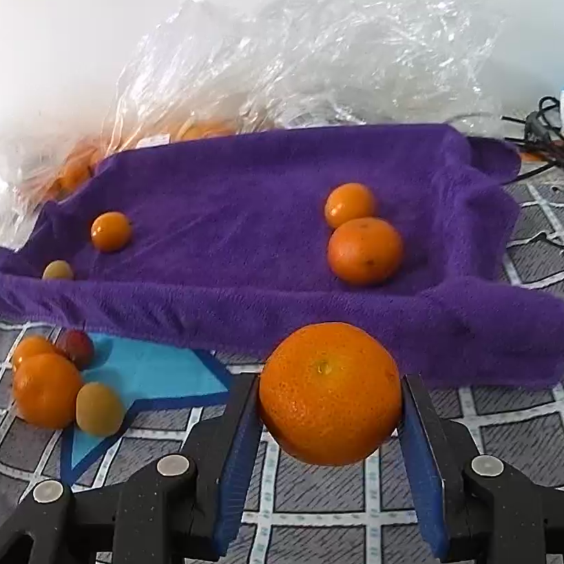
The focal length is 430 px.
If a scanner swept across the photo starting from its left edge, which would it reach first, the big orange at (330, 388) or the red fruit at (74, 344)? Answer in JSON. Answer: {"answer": "the red fruit"}
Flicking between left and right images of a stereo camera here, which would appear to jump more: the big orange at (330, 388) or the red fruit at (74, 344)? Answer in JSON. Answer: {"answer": "the big orange"}
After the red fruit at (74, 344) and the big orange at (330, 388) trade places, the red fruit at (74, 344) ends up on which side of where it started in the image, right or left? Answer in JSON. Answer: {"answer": "right"}
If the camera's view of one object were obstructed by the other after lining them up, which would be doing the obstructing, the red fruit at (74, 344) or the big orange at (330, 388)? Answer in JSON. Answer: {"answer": "the big orange"}
